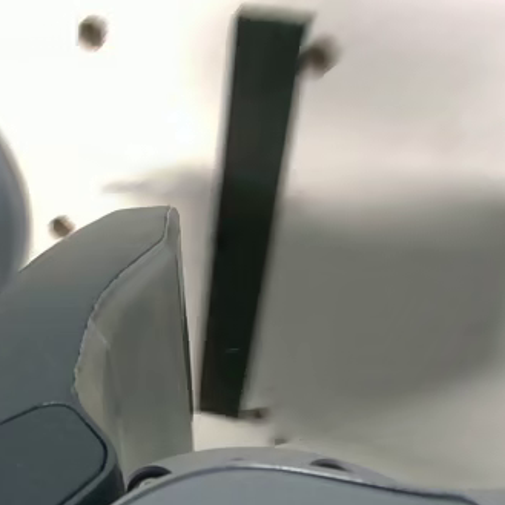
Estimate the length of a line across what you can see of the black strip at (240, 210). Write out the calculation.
Actual span ≈ 1.7 cm
Opposite edges: (218, 207), (272, 216)
Apparent span = sqrt((272 - 218)^2 + (216 - 207)^2) = 55 px
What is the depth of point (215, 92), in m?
0.173
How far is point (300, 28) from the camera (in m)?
0.159
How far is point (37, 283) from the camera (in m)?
0.096
